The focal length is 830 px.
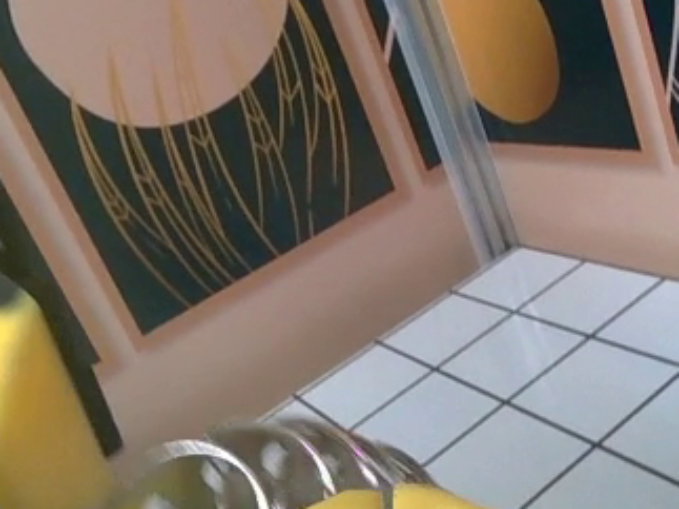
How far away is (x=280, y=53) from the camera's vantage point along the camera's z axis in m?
0.817

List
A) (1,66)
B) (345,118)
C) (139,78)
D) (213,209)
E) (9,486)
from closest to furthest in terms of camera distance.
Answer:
(9,486) → (1,66) → (139,78) → (213,209) → (345,118)

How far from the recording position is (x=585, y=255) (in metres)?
0.835

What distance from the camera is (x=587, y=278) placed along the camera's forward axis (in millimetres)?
789

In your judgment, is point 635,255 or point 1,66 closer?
point 1,66

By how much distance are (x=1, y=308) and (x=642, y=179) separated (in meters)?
0.697

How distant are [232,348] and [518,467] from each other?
1.122 ft

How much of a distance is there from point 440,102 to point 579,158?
0.568 ft

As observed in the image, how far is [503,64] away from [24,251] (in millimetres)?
699

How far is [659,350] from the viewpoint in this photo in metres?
0.649

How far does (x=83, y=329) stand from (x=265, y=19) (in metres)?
0.339

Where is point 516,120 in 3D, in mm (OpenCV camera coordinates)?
(182, -138, 847)

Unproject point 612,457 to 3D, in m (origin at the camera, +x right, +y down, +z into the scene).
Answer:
(0.186, 0.138, 0.562)

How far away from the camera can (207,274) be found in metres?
0.814

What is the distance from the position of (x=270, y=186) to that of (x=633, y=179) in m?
0.349

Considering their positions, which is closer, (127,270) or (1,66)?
(1,66)

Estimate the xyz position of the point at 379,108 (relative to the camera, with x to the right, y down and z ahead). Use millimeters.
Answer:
(43, -155, 878)

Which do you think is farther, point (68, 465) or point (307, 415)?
point (307, 415)

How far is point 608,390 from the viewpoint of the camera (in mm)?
628

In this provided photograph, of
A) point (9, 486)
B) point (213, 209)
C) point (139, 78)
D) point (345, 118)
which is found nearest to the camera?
point (9, 486)

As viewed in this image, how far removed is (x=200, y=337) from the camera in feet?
2.682

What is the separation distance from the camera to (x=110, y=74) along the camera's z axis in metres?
0.746

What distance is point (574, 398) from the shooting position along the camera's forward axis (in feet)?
2.089
